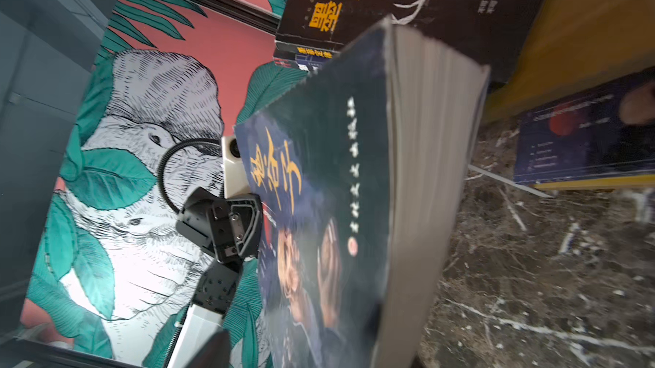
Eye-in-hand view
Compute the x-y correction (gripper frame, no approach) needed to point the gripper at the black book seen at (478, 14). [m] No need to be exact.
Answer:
Right by 0.14 m, then up by 0.13 m.
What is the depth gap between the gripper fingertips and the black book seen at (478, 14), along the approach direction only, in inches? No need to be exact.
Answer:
Roughly 7 in.
